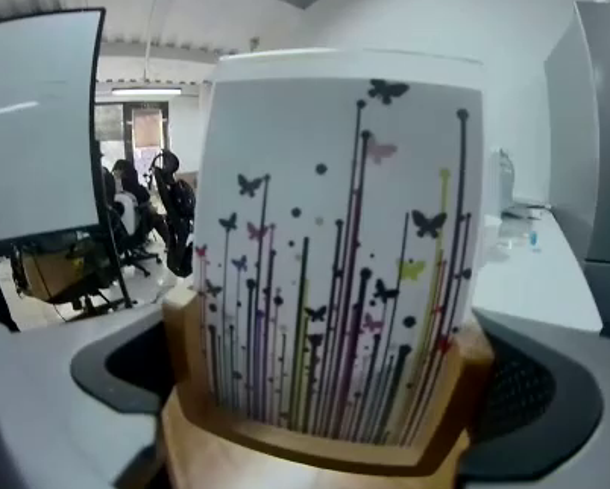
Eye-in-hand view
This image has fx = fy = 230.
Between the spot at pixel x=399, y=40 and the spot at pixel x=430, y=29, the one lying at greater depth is the spot at pixel x=399, y=40.
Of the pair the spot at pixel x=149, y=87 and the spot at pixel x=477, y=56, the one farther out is the spot at pixel x=149, y=87.
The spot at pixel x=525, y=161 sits 86.9 cm from the camera.
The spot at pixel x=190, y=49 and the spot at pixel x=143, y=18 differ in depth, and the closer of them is the spot at pixel x=143, y=18.
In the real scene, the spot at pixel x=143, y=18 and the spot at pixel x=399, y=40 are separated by 279.5 cm, point to point.
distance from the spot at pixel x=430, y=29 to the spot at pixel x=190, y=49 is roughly 317.4 cm
